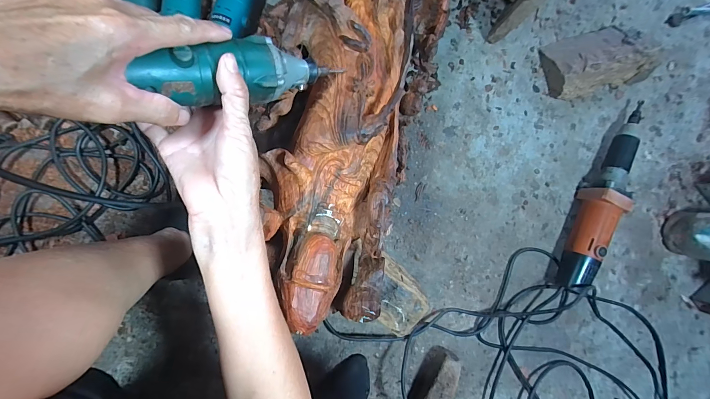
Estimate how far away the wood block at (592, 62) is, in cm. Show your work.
Edge pixels: (544, 75), (660, 44)
Physical size ~ 23.4 cm
Size in pixels = sqrt((660 - 544)**2 + (75 - 44)**2) = 120 px
Focal length ~ 310 px
Depth = focal length * physical size / size in pixels = 310 * 23.4 / 120 = 60.5 cm
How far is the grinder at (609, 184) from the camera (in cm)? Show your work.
Edge pixels: (641, 117), (556, 279)
Physical size ~ 35.0 cm
Size in pixels = sqrt((641 - 556)**2 + (279 - 117)**2) = 183 px
Depth = focal length * physical size / size in pixels = 310 * 35.0 / 183 = 59.3 cm
